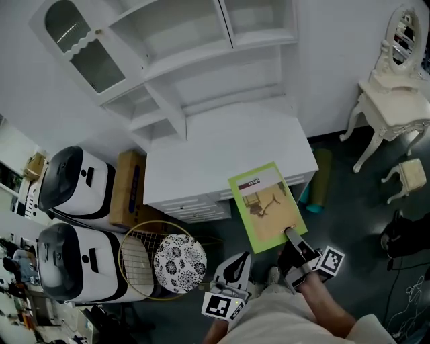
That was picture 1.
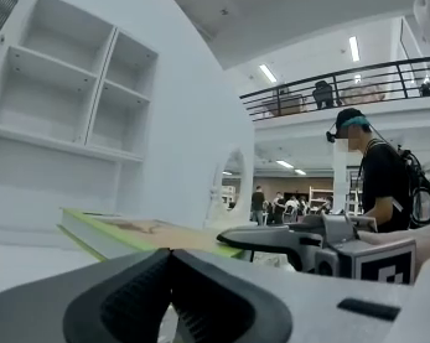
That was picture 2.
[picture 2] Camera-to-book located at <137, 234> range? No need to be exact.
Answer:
18 centimetres.
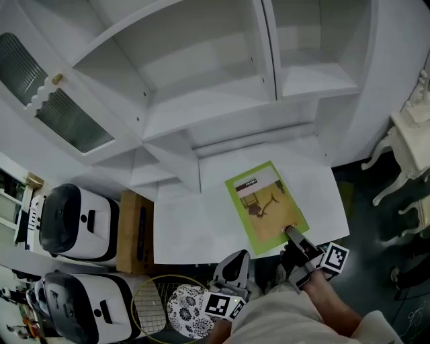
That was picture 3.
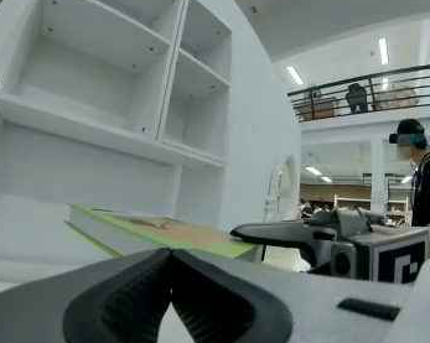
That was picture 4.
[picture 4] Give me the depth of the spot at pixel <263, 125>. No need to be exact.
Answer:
140 centimetres.
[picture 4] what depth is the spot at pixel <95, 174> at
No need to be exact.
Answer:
54 centimetres.
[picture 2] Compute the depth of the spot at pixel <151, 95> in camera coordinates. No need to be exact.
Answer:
86 centimetres.
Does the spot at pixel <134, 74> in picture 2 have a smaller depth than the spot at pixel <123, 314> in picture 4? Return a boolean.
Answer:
False
